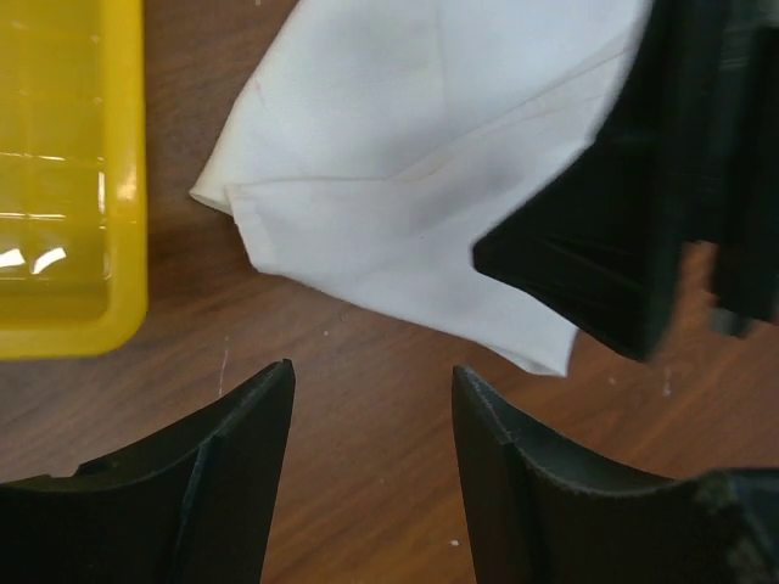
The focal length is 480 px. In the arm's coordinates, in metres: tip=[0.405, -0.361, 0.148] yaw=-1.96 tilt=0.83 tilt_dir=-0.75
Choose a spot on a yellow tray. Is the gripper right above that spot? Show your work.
Yellow tray: at (71, 54)
Spot straight below the gripper: (298, 323)
Offset right in the picture ≈ -0.099 m
Offset up in the picture ≈ 0.123 m
Picture right, in the arm's axes = (cos(yaw), sin(yaw)) = (cos(-1.96), sin(-1.96)) = (-0.379, -0.925)
Picture up, in the arm's axes = (-sin(yaw), cos(yaw)) = (0.925, -0.379)
Move = offset right · picture right + offset up · picture up = -0.099 · (-0.379, -0.925) + 0.123 · (0.925, -0.379) = (0.151, 0.045) m
Goal = tip + move = (0.405, -0.361) + (0.151, 0.045) = (0.556, -0.316) m
Length of the move = √(0.151² + 0.045²) = 0.158 m
Lined up (within 0.02 m)? 0.158 ≥ 0.02, so no
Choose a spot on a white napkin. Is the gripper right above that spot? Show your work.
White napkin: at (391, 128)
Spot straight below the gripper: (298, 323)
Offset right in the picture ≈ 0.049 m
Offset up in the picture ≈ 0.107 m
Picture right, in the arm's axes = (cos(yaw), sin(yaw)) = (cos(-1.96), sin(-1.96)) = (-0.379, -0.925)
Picture up, in the arm's axes = (-sin(yaw), cos(yaw)) = (0.925, -0.379)
Move = offset right · picture right + offset up · picture up = 0.049 · (-0.379, -0.925) + 0.107 · (0.925, -0.379) = (0.080, -0.086) m
Goal = tip + move = (0.405, -0.361) + (0.080, -0.086) = (0.485, -0.447) m
Length of the move = √(0.080² + (-0.086)²) = 0.117 m
Lined up (within 0.02 m)? 0.117 ≥ 0.02, so no
